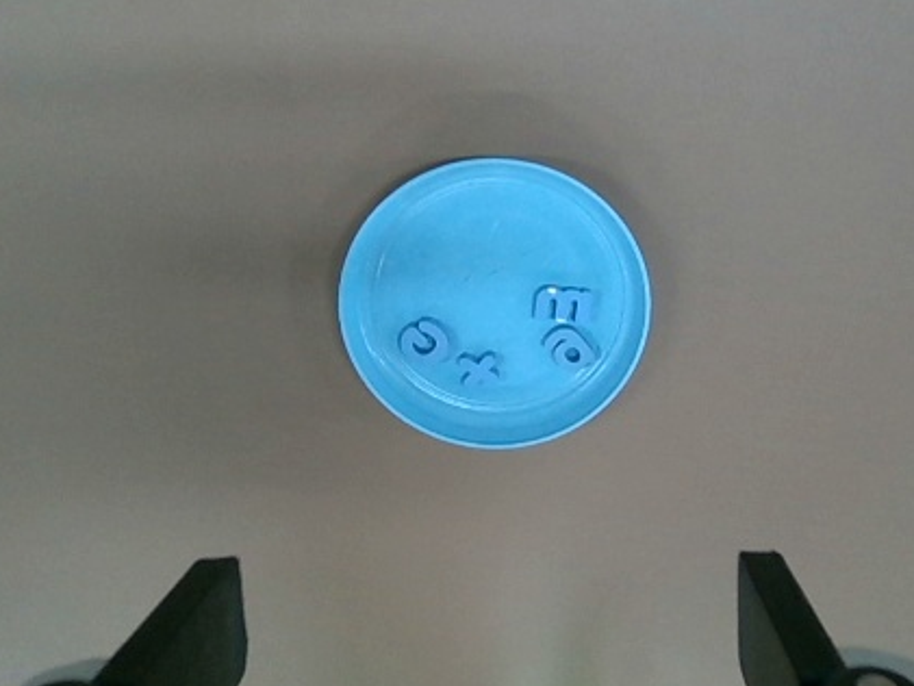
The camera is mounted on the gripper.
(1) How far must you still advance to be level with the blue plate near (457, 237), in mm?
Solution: 382 millimetres
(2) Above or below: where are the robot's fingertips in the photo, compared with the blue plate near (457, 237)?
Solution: below
